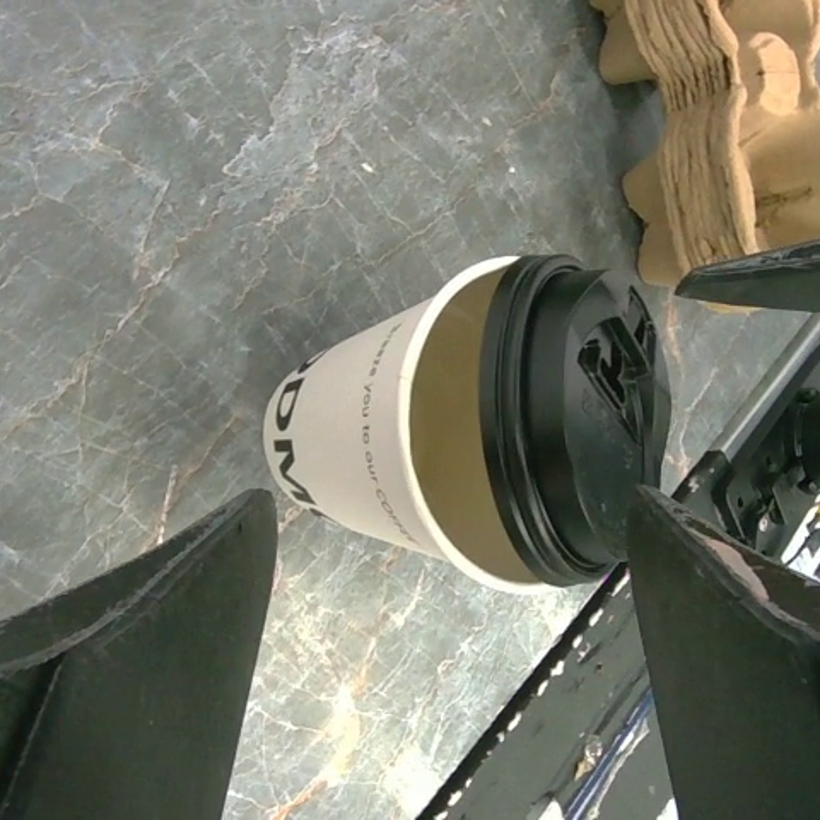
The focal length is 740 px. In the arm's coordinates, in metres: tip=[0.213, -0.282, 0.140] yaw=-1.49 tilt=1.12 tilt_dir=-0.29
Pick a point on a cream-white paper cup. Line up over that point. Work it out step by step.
Cream-white paper cup: at (373, 410)
Spot straight below the gripper: (222, 503)
Error right in the image ~ 0.003 m
Error up in the image ~ 0.022 m
Image right, in the arm's axes = (cos(yaw), sin(yaw)) = (cos(-1.49), sin(-1.49)) = (0.081, -0.997)
Image up, in the arm's axes = (-sin(yaw), cos(yaw)) = (0.997, 0.081)
Move = error right * image right + error up * image up = 0.003 * (0.081, -0.997) + 0.022 * (0.997, 0.081) = (0.022, -0.001) m
Goal = tip + move = (0.213, -0.282) + (0.022, -0.001) = (0.235, -0.283) m
Length of the move = sqrt(0.022**2 + (-0.001)**2) = 0.022 m
Lined up before moving (within 0.02 m)? 0.022 >= 0.02, so no
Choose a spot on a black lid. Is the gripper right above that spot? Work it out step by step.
Black lid: at (574, 368)
Spot straight below the gripper: (222, 503)
Error right in the image ~ 0.040 m
Error up in the image ~ 0.032 m
Image right, in the arm's axes = (cos(yaw), sin(yaw)) = (cos(-1.49), sin(-1.49)) = (0.081, -0.997)
Image up, in the arm's axes = (-sin(yaw), cos(yaw)) = (0.997, 0.081)
Move = error right * image right + error up * image up = 0.040 * (0.081, -0.997) + 0.032 * (0.997, 0.081) = (0.035, -0.037) m
Goal = tip + move = (0.213, -0.282) + (0.035, -0.037) = (0.248, -0.319) m
Length of the move = sqrt(0.035**2 + (-0.037)**2) = 0.051 m
Lined up (within 0.02 m)? 0.051 >= 0.02, so no
